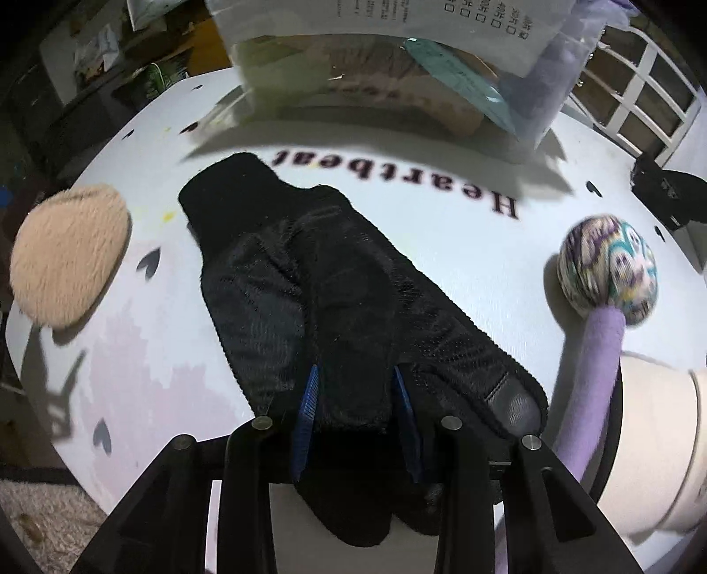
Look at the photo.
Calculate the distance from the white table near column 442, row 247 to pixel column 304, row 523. Around 18.9cm, point to point.
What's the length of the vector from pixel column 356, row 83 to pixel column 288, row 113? They're about 10.1cm apart.
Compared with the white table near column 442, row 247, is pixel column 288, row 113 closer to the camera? No.
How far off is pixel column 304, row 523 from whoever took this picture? About 11.0cm from the camera.
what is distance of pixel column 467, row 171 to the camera Around 20.6cm.
